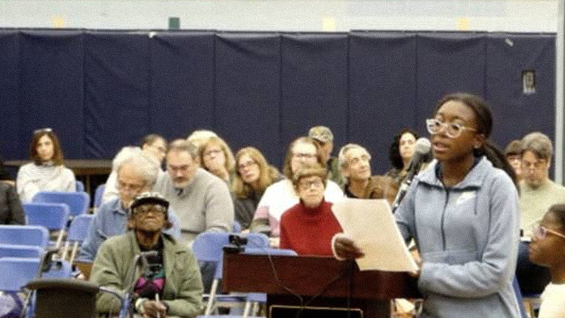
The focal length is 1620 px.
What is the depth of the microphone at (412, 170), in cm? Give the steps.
Edge pixels: (422, 137), (393, 212)
Physical span parallel to the image plane ~ 30.3 cm
Span in pixels = sqrt((422 - 393)**2 + (212 - 137)**2) = 80 px
Depth = focal length * physical span / span in pixels = 1620 * 30.3 / 80 = 613.6 cm
